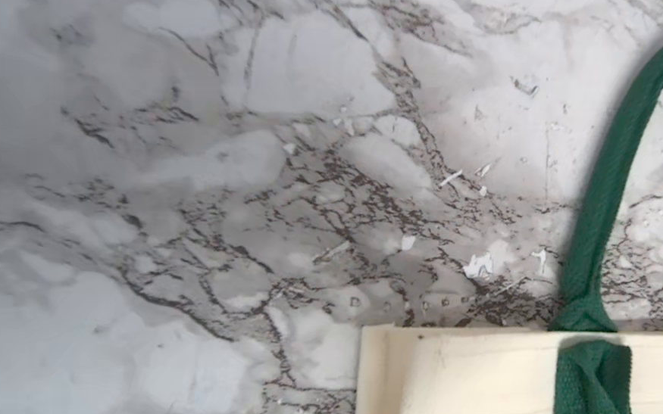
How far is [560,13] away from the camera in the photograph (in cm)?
21.8

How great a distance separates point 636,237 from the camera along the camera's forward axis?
20.5cm

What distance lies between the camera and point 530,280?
0.20 metres

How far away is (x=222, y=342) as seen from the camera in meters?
0.18

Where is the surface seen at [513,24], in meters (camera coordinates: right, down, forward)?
(0.080, -0.076, 0.214)

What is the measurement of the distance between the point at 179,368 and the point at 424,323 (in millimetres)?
79

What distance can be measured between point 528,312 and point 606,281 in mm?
41

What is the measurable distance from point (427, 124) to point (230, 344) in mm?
101

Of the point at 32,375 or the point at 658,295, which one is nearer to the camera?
the point at 32,375

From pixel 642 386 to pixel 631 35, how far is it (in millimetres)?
158

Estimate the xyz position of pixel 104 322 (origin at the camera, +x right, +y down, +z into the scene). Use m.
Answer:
(-0.062, 0.032, 0.180)

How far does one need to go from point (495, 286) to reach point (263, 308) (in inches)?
3.34

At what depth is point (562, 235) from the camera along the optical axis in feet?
0.66

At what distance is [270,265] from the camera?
7.35 inches

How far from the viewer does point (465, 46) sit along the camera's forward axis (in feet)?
0.69

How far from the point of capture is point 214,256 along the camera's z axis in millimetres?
186

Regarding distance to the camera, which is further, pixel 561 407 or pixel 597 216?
pixel 597 216

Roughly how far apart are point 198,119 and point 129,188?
0.094 ft

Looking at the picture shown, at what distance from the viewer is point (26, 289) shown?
179 mm

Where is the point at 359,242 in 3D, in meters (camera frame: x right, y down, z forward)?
(0.012, 0.012, 0.191)
